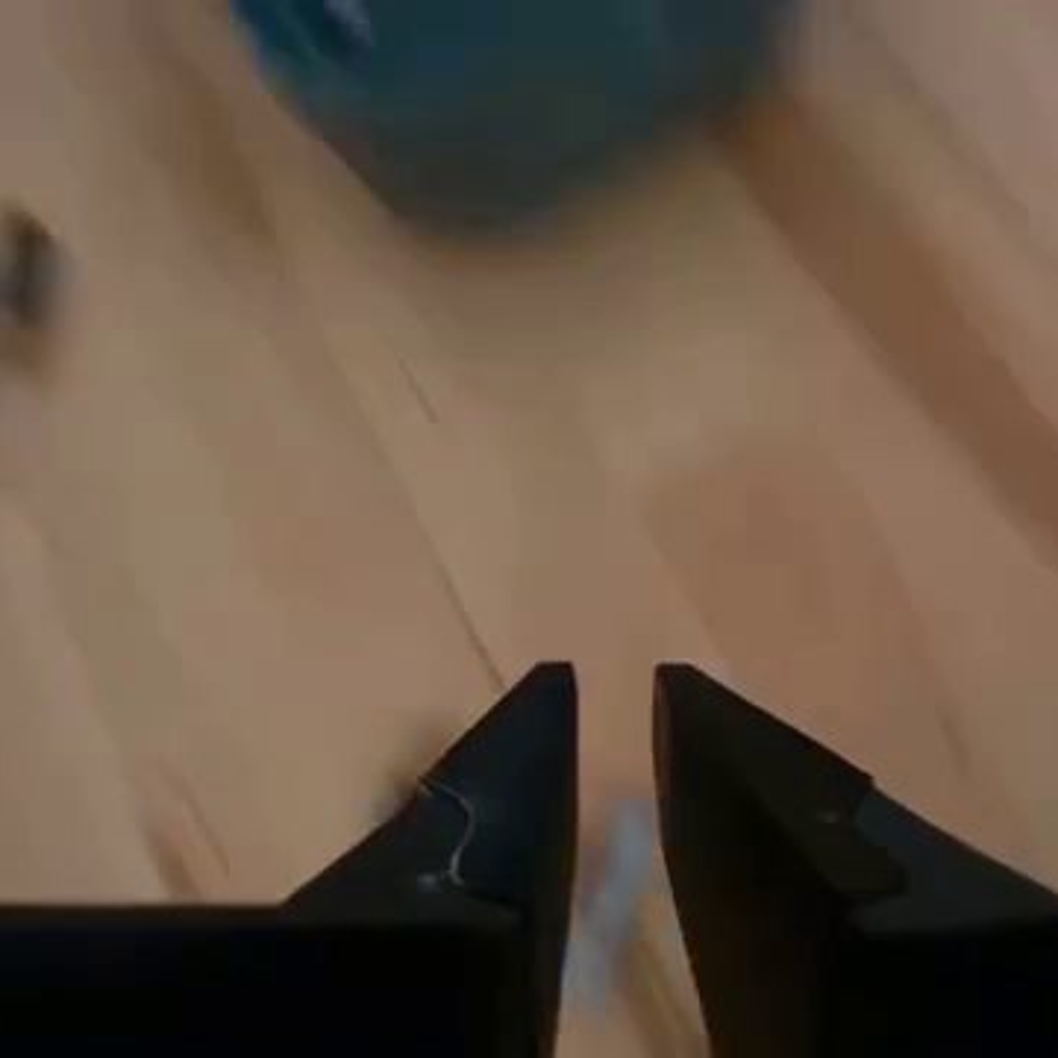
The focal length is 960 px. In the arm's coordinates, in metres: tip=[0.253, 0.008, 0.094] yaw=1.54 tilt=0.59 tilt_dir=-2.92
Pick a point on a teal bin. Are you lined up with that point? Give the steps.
Teal bin: pixel (483, 101)
Spot straight below the gripper: (649, 717)
Error right in the image ≈ -0.028 m
Error up in the image ≈ 0.121 m
Image right, in the arm's axes = (cos(yaw), sin(yaw)) = (cos(1.54), sin(1.54)) = (0.031, 1.000)
Image up, in the arm's axes = (-sin(yaw), cos(yaw)) = (-1.000, 0.031)
Move = error right × image right + error up × image up = -0.028 × (0.031, 1.000) + 0.121 × (-1.000, 0.031) = (-0.122, -0.024) m
Goal = tip + move = (0.253, 0.008) + (-0.122, -0.024) = (0.131, -0.016) m
Distance to move = √((-0.122)² + (-0.024)²) = 0.124 m
Lined up (within 0.02 m)? 0.124 ≥ 0.02, so no
